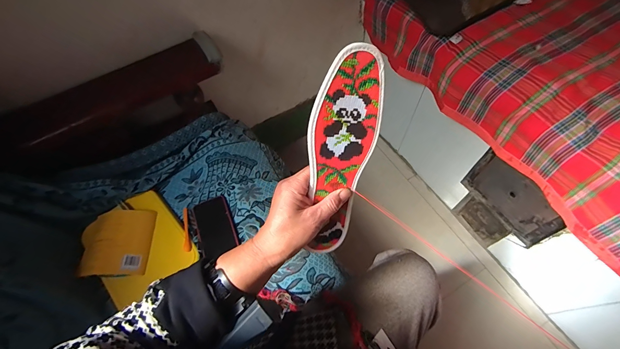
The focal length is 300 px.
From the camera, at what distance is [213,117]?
81.0cm

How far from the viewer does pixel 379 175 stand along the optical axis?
1175 millimetres

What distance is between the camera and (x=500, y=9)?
82.7cm

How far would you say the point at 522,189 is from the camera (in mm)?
821

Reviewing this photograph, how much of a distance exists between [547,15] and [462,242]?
0.725 meters

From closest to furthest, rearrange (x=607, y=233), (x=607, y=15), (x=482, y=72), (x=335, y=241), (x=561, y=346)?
(x=335, y=241), (x=607, y=233), (x=482, y=72), (x=607, y=15), (x=561, y=346)

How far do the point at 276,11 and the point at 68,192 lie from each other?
668mm

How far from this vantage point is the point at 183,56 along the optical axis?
0.705m

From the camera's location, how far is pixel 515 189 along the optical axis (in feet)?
2.757

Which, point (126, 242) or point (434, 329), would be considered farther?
point (434, 329)

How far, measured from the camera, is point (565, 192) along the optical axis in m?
0.665

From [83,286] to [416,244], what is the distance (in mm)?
936

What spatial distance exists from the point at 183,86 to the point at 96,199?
1.074 ft

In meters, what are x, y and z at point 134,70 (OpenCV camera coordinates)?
(-0.407, -0.242, 0.703)

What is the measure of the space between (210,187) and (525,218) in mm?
863

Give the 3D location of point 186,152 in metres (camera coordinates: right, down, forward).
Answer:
(-0.315, -0.057, 0.773)

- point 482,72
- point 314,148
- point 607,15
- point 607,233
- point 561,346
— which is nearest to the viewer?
point 314,148

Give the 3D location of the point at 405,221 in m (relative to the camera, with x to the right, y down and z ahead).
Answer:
(0.364, 0.179, 1.148)

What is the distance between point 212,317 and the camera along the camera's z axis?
0.312 metres

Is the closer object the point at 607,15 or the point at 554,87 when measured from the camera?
the point at 554,87

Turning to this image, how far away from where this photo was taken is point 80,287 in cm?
60.6

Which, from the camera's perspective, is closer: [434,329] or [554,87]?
[554,87]

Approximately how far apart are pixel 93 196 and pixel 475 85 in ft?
3.038
